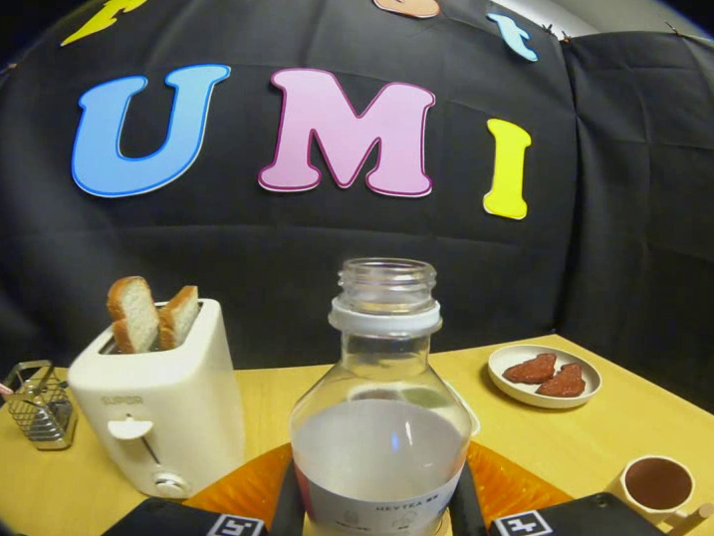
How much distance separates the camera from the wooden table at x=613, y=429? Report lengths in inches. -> 11.5 inches.
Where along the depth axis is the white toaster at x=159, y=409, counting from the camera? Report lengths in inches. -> 6.7 inches.
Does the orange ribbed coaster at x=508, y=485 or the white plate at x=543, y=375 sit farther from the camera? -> The white plate.
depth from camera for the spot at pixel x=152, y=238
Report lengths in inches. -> 19.5 inches.
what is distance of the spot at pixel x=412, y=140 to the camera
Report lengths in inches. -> 25.3 inches.
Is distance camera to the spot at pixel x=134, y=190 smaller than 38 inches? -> Yep.
